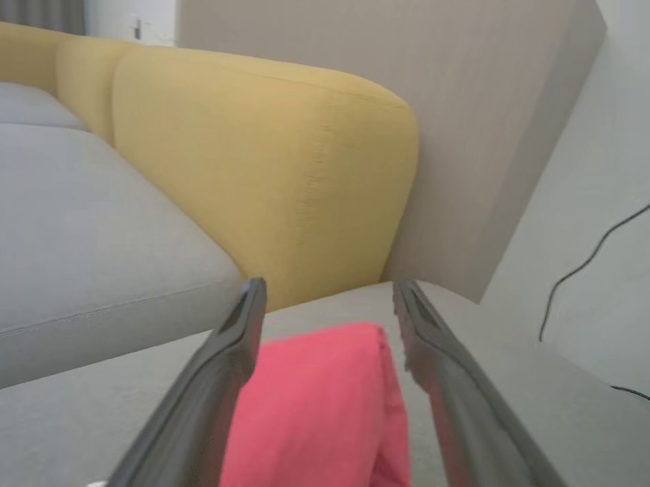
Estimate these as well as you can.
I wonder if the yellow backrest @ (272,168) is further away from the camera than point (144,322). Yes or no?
yes
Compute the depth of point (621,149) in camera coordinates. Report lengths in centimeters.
65.9
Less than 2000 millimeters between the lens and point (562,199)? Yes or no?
yes
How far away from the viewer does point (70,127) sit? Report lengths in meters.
1.205
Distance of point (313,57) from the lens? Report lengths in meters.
0.905
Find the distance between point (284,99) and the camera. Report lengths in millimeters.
547
